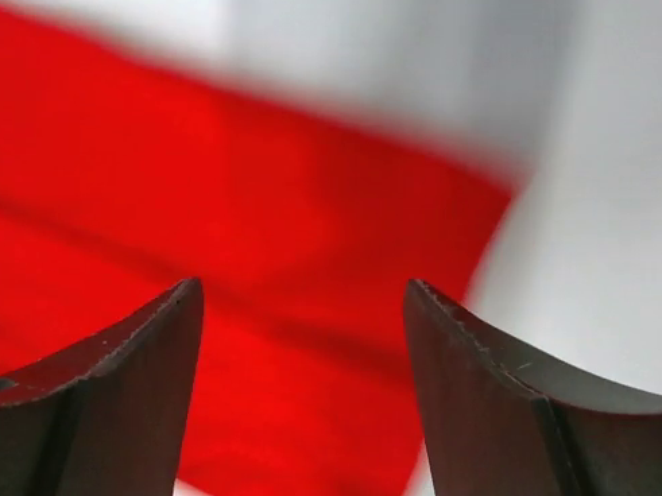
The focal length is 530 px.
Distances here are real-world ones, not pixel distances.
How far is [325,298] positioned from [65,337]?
0.162 metres

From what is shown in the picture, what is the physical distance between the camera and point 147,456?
0.325ft

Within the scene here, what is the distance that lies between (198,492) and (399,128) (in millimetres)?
217

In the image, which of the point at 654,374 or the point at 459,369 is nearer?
the point at 459,369

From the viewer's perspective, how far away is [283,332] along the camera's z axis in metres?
0.227

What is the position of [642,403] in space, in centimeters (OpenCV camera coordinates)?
(3.9, 1.9, 6.7)

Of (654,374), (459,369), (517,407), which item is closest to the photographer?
(517,407)

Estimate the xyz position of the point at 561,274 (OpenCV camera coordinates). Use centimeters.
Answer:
(7.8, 0.9, 18.3)

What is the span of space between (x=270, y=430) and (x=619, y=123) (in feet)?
0.617

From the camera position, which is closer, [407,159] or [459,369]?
[459,369]

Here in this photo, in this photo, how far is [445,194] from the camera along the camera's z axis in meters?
0.188

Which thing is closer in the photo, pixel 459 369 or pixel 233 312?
pixel 459 369

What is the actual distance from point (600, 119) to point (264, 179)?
11.9cm

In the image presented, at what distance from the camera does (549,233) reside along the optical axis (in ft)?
0.593

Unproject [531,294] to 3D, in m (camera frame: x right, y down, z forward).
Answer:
(0.070, 0.016, 0.188)

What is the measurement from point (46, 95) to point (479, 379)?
0.239 metres

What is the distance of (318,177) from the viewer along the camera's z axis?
0.203 meters

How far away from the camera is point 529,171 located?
0.178 m

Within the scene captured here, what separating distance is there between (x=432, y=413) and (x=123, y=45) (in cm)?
19.6

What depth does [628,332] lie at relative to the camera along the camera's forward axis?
7.08 inches

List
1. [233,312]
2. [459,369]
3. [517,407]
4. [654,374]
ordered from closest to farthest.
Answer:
[517,407] < [459,369] < [654,374] < [233,312]

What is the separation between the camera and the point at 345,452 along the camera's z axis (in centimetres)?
23.3

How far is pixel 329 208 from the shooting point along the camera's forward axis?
0.670 ft
